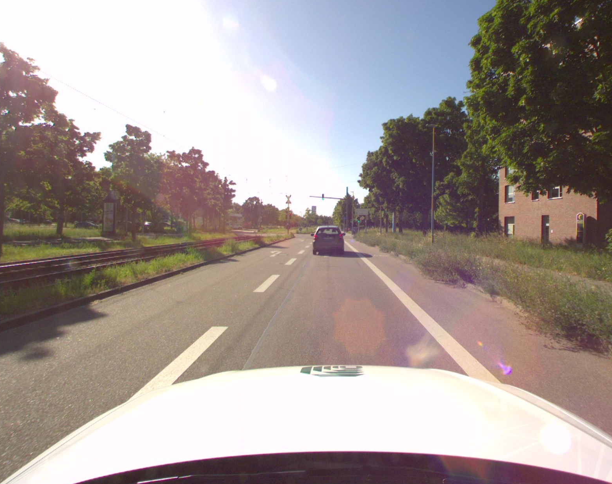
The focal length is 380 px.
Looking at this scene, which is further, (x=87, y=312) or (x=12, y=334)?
(x=87, y=312)

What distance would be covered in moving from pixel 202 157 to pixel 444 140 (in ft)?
79.2

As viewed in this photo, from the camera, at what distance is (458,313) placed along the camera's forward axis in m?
6.38

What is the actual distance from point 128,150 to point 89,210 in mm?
17475

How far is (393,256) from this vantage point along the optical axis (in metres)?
17.9

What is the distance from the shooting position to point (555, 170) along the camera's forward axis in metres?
10.3

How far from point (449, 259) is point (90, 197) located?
43906 millimetres

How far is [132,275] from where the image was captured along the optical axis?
35.0 ft

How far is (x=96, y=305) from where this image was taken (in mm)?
7572

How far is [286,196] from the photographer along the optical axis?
5215cm

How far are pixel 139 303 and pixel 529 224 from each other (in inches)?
1696

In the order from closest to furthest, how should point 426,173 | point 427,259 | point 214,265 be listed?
point 427,259, point 214,265, point 426,173

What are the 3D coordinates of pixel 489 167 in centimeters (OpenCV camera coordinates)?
(1109, -441, 2193)

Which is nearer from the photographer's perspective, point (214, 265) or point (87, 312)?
point (87, 312)

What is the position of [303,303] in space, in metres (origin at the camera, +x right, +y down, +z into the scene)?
(-0.03, 1.17, 7.43)

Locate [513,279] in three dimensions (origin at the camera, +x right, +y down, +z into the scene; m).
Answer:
(4.06, 0.72, 7.20)

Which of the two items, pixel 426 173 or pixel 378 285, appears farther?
pixel 426 173

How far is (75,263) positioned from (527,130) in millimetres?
17496

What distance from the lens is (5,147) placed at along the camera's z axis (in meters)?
17.6

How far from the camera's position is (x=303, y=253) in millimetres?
20865

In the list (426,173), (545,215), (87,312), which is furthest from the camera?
(545,215)

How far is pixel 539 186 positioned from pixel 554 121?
8.08 feet

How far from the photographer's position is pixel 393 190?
32.8 m
